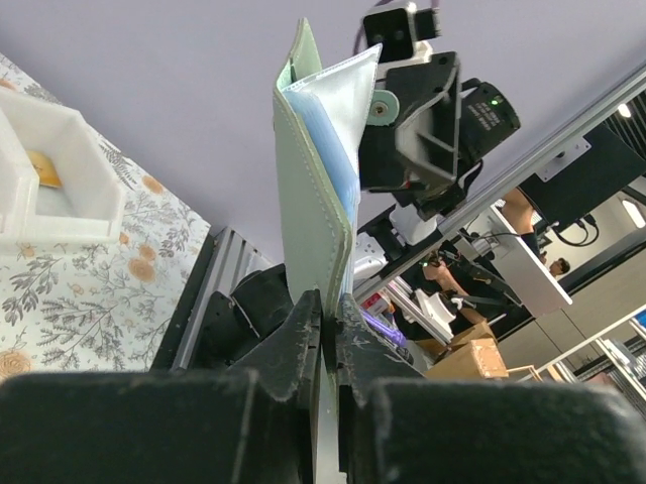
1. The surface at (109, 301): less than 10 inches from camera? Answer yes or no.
no
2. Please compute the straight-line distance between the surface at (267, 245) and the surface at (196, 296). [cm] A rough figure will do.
27 centimetres
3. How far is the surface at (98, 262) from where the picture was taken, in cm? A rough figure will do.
54 centimetres
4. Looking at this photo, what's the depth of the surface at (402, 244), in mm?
684 millimetres
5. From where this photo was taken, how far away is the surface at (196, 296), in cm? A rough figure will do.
64 centimetres
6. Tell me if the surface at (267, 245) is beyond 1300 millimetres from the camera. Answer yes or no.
no
